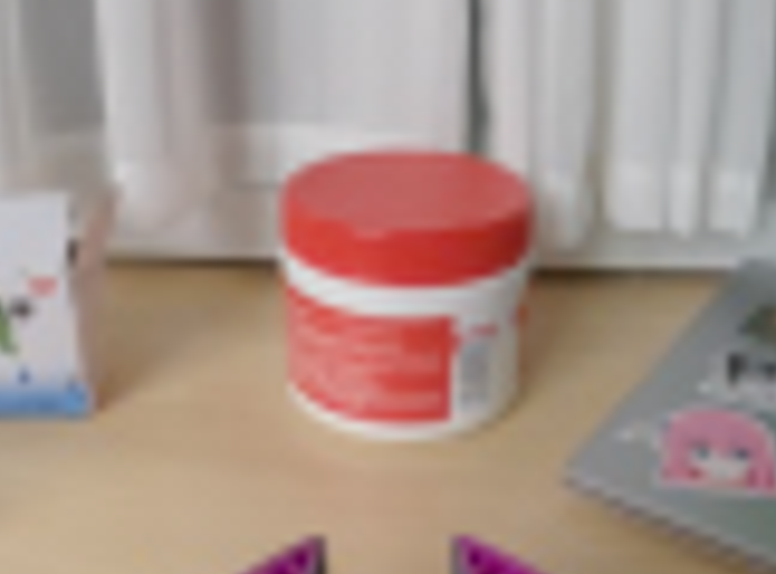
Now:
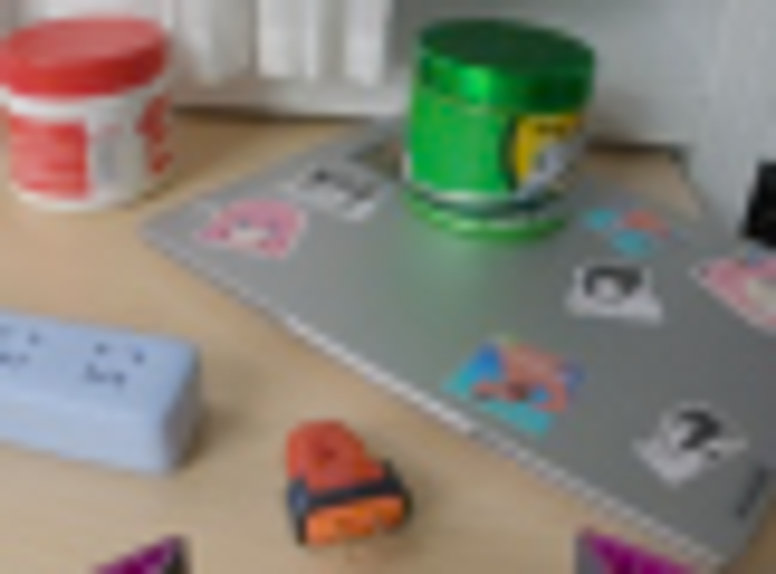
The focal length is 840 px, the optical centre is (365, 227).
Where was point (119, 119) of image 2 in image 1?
[495, 312]
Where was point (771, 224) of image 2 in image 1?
out of view
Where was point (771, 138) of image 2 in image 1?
out of view
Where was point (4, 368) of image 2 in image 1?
out of view
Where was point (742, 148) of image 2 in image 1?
out of view
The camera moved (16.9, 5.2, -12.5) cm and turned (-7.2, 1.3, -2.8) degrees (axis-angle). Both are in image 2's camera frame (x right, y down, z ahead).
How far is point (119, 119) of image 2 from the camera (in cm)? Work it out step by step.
In image 1: (495, 312)
Lens distortion: too large to triangulate
Depth ≈ 42.5 cm
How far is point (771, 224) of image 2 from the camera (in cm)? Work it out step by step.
In image 1: out of view, so can't triangulate
Depth ≈ 86.2 cm
